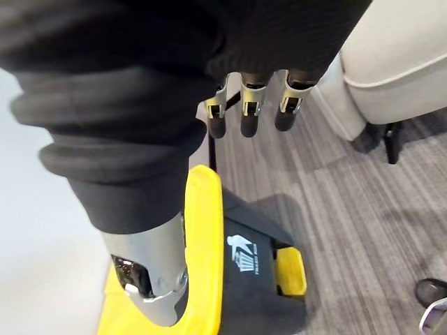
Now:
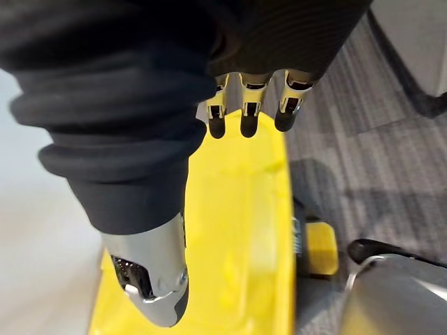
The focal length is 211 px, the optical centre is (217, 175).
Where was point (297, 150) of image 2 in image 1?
[270, 187]
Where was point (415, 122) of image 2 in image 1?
[354, 158]
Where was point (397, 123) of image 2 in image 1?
[341, 160]
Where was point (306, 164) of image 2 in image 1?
[278, 198]
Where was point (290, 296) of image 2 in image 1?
[218, 290]
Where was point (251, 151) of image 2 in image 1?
[200, 197]
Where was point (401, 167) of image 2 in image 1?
[348, 195]
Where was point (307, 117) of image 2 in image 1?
[276, 160]
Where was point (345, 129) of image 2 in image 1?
[304, 167]
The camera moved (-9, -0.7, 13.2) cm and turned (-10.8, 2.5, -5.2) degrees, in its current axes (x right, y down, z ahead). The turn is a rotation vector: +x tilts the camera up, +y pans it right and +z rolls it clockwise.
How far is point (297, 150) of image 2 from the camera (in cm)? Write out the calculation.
In image 1: (270, 187)
Lens distortion: small
With the camera's turn undone = (270, 187) rotated by (10.8, -2.5, 5.2) degrees = (261, 152)
Parallax in x = 261 − 297 = -36 px
Pixels from centre = 261 − 217 = 44 px
Depth = (focal length × move right − pixels from centre × move ahead) ÷ parallax = (211 × (-9) − 44 × 13.2) ÷ (-36) = (-1899 − 580.8) ÷ (-36) = -2479.8 ÷ (-36) = 68.9 cm
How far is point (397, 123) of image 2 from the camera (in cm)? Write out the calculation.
In image 1: (341, 160)
Lens distortion: small
With the camera's turn undone = (341, 160) rotated by (10.8, -2.5, 5.2) degrees = (335, 131)
Parallax in x = 335 − 397 = -62 px
Pixels from centre = 335 − 217 = 118 px
Depth = (focal length × move right − pixels from centre × move ahead) ÷ parallax = (211 × (-9) − 118 × 13.2) ÷ (-62) = (-1899 − 1557.6) ÷ (-62) = -3456.6 ÷ (-62) = 55.8 cm
